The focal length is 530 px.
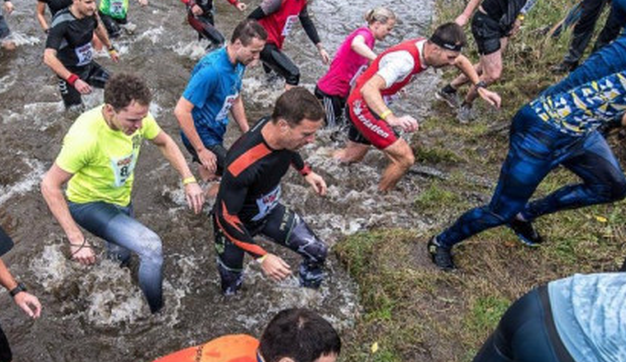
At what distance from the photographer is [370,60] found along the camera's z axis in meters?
6.13

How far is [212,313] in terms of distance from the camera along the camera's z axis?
4.48 metres

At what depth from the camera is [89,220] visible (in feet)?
13.5

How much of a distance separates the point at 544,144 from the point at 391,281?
1518 millimetres

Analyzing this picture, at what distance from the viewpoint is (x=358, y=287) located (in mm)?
4758

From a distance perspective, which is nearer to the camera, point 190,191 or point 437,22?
point 190,191

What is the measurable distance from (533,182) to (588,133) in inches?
18.6

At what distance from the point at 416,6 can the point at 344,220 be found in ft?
25.9

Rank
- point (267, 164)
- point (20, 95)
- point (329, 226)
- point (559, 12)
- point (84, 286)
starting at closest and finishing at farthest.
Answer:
1. point (267, 164)
2. point (84, 286)
3. point (329, 226)
4. point (20, 95)
5. point (559, 12)

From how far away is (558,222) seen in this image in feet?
17.6

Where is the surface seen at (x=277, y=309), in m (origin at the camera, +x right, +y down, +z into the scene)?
(-0.32, 1.12, 4.54)

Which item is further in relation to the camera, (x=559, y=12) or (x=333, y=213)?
(x=559, y=12)

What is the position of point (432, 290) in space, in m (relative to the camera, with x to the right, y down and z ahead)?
(0.95, 0.92, 4.53)

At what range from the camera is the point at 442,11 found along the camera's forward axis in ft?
36.7

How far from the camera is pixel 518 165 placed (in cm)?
434

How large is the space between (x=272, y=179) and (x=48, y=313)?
236 centimetres

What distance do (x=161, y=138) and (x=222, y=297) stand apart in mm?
1510

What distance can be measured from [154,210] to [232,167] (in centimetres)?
242

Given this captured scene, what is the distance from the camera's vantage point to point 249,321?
4439 millimetres

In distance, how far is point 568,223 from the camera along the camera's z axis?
5325 millimetres

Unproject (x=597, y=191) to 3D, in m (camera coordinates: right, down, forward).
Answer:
(2.11, 0.11, 4.52)

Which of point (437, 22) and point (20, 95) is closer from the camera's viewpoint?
point (20, 95)

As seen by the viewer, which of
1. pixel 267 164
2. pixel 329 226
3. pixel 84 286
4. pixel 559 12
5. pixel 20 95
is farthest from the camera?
pixel 559 12
